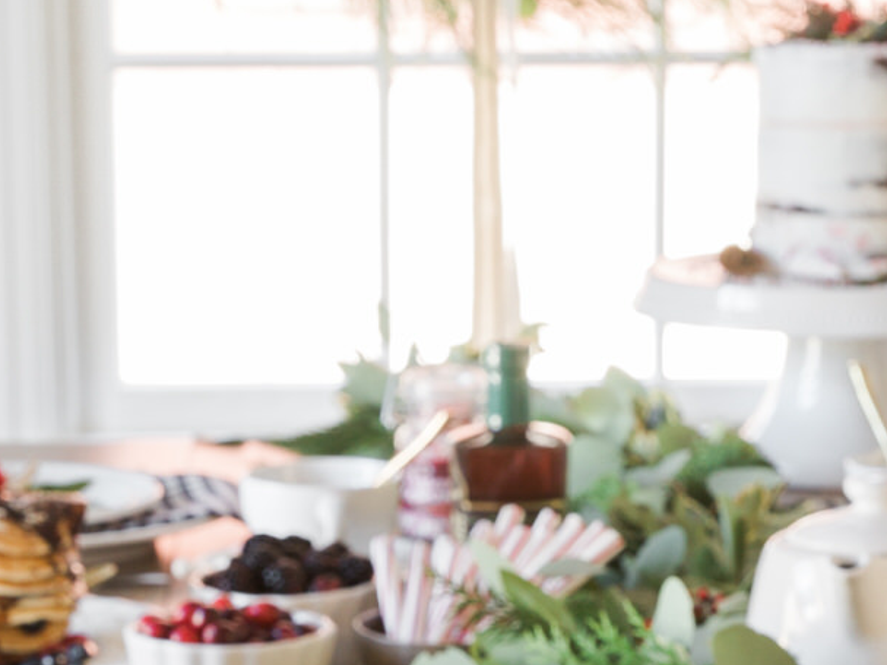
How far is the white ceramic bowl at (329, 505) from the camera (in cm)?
198.7
